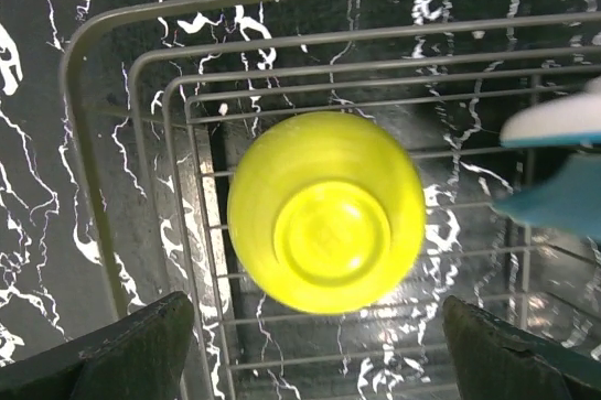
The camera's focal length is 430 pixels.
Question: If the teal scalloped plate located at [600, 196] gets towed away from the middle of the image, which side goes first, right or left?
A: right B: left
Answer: A: right

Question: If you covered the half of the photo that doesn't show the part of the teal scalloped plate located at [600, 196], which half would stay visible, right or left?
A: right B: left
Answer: A: right

